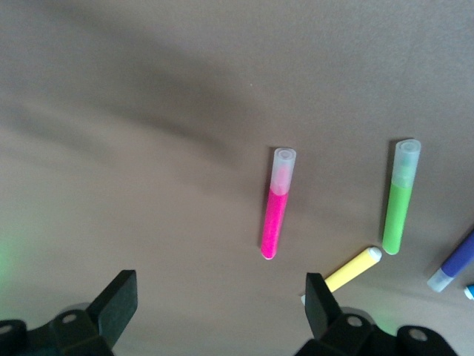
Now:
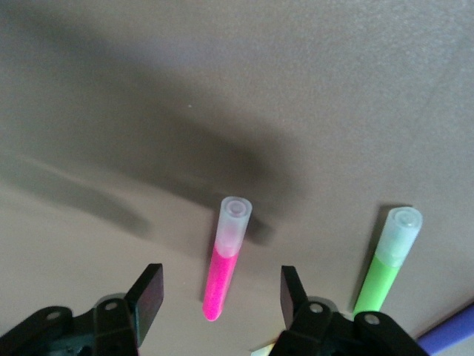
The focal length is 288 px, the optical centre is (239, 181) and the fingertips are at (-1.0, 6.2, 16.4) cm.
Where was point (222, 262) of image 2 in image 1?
[277, 199]
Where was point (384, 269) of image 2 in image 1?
[400, 190]
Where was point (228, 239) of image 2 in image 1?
[280, 180]
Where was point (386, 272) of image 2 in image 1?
[402, 192]
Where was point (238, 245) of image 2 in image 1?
[288, 184]
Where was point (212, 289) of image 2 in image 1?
[269, 227]
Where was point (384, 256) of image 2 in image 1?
[398, 180]
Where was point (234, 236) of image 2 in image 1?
[285, 177]
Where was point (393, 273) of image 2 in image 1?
[408, 193]
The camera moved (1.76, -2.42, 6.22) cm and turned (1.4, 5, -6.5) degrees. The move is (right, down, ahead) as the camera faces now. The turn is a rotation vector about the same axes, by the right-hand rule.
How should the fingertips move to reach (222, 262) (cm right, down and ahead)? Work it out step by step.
In image 1: (277, 199)
Lens distortion: small
With the camera's turn undone = (277, 199) rotated by (-1.4, -5, 6.5) degrees = (249, 209)
Shift in y = 209 - 262 = -53 px
Pixels from centre = 209 - 181 = 28 px
Depth = (focal length · move down - pixels from centre · move ahead) / shift = (288 · (-2.42) - 28 · 6.22) / (-53) = (-696.96 - 174.16) / (-53) = -871.12 / (-53) = 16.4 cm
Right of the camera = (x - centre x) · depth / focal length = (222 - 239) · 16.4 / 288 = -1.0 cm
Down from the camera = (y - centre y) · depth / focal length = (262 - 181) · 16.4 / 288 = 4.6 cm
From the fingertips = (right, down, depth) - fingertips = (-1.0, 4.6, 16.4) - (-1.0, 6.2, 16.4) = (0.0, -1.6, 0.0) cm
Would the fingertips close on that exact spot? maybe
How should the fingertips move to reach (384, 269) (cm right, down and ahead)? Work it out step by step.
In image 1: (400, 190)
Lens distortion: small
With the camera's turn undone = (400, 190) rotated by (-1.4, -5, 6.5) degrees = (366, 213)
Shift in y = 213 - 269 = -56 px
Pixels from centre = 213 - 181 = 32 px
Depth = (focal length · move down - pixels from centre · move ahead) / shift = (288 · (-2.42) - 32 · 6.22) / (-56) = (-696.96 - 199.04) / (-56) = -896 / (-56) = 16.0 cm
Right of the camera ≈ 8.2 cm
Down from the camera ≈ 5.0 cm
From the fingertips = (right, down, depth) - fingertips = (8.2, 5.0, 16.0) - (-1.0, 6.2, 16.4) = (9.2, -1.2, -0.4) cm
Would the fingertips close on that exact spot? no
